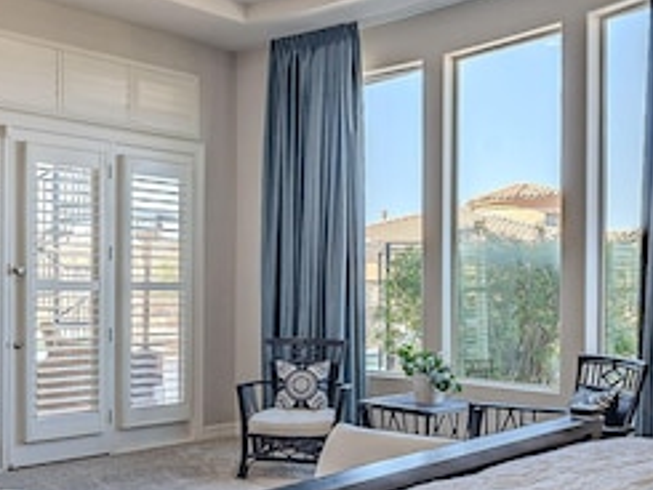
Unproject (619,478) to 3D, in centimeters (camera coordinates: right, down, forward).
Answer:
(76, 62, 218)

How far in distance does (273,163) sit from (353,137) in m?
0.73

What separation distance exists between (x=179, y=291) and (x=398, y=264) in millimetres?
1660

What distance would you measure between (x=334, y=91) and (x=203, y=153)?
1.15 m

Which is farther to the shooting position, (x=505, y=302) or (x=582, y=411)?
(x=505, y=302)

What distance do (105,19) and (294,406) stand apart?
3017mm

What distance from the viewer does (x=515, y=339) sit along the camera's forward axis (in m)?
5.12

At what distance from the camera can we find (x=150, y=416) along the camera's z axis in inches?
227

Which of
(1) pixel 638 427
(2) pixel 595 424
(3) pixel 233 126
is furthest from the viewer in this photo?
(3) pixel 233 126

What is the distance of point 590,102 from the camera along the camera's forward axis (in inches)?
191

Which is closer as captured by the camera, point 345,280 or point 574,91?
point 574,91

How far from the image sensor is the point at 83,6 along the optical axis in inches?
214

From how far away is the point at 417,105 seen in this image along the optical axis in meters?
5.83

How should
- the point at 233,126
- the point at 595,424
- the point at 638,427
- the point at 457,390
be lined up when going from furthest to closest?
1. the point at 233,126
2. the point at 457,390
3. the point at 638,427
4. the point at 595,424

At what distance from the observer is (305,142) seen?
6.06 m

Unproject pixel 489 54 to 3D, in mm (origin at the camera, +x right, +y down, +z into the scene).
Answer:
(1023, -1219, 5470)

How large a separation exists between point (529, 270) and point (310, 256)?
5.24 feet

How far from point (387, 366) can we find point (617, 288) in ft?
5.76

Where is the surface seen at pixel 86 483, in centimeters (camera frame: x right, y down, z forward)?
(-146, 144, 463)

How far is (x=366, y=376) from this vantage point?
19.0ft

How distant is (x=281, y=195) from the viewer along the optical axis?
6.15 m

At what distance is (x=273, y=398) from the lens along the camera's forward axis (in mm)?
5609

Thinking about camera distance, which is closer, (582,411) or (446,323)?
(582,411)
